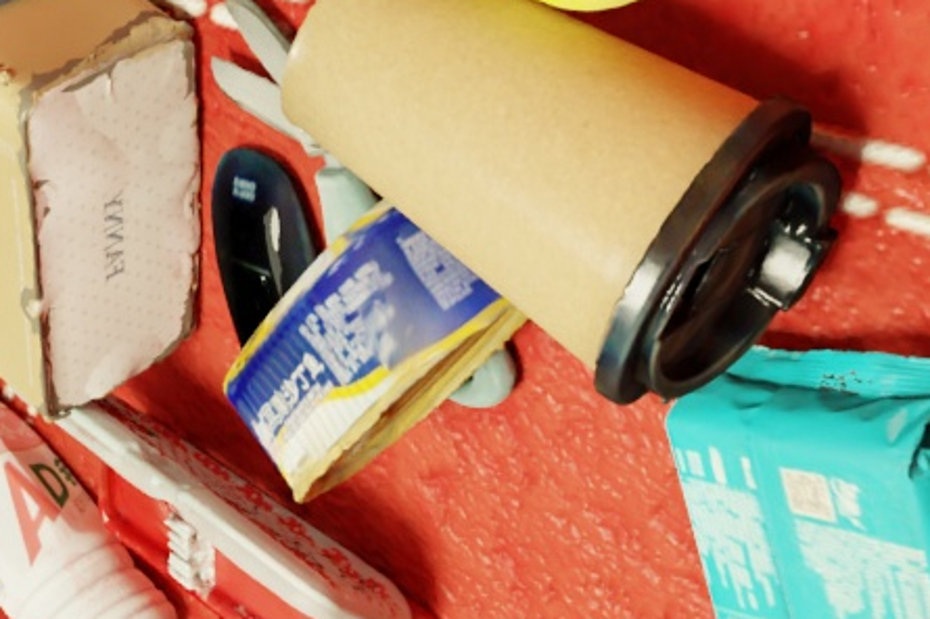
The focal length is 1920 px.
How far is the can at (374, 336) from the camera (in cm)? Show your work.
Edge pixels: (259, 444), (457, 257)
Physical span ≈ 8.8 cm
Span in pixels = √((457 - 259)² + (444 - 257)²) = 272 px
Distance = focal length × physical span / span in pixels = 1920 × 8.8 / 272 = 62.1 cm
